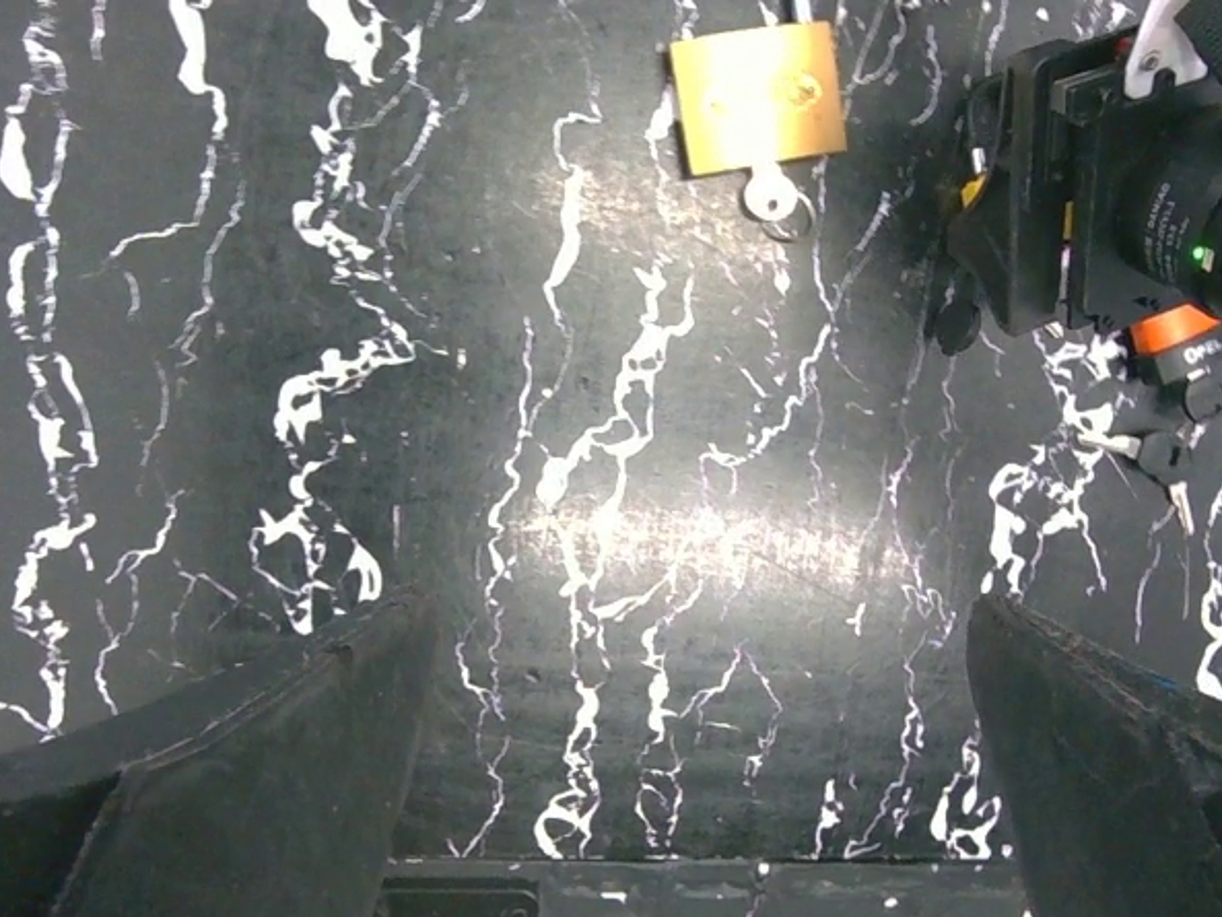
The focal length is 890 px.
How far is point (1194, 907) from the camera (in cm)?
8.0
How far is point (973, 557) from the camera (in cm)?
43.8
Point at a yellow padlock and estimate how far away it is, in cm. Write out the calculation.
Position in the image: (757, 77)
Edge pixels: (678, 109), (837, 84)
Span in the image = √((837 - 678)² + (109 - 84)²) = 161 px
Real span ≈ 6.6 cm
Distance from the camera = focal length × real span / span in the image = 890 × 6.6 / 161 = 36.5 cm
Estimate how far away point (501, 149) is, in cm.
35.1
